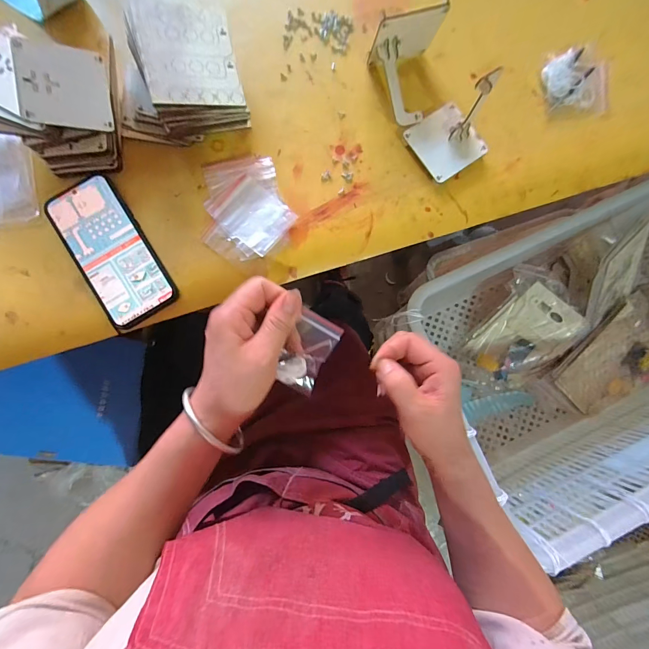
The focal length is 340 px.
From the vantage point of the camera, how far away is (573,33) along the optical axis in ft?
1.43

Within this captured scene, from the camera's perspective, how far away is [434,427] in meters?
0.28

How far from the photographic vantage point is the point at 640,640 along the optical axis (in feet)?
2.50

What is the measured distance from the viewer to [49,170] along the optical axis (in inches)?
15.49

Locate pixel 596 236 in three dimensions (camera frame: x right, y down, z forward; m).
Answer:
(0.585, -0.188, 0.734)

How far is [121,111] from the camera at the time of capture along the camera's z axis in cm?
38.4

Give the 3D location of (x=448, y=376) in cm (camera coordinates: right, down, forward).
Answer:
(11.1, 4.8, 30.0)

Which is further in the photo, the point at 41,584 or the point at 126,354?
the point at 126,354

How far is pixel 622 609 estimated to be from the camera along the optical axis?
830 millimetres

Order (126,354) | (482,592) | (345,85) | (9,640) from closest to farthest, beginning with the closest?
(9,640) < (482,592) < (345,85) < (126,354)

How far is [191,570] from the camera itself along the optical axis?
22.3 centimetres

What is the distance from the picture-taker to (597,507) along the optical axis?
47.4 cm

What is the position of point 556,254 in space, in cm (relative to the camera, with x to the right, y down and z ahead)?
(50.1, -14.9, 73.6)

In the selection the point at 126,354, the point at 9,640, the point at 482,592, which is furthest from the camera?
the point at 126,354

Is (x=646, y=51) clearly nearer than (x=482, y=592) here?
No

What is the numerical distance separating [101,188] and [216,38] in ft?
0.64

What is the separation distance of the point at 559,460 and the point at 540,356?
0.710 ft

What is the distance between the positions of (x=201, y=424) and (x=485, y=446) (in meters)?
0.68

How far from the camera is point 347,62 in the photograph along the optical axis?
42.7cm

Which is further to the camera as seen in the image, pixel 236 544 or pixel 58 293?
pixel 58 293

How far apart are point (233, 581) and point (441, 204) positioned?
0.41 meters

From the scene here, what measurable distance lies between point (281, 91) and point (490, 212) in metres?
0.29

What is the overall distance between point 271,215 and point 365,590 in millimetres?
358
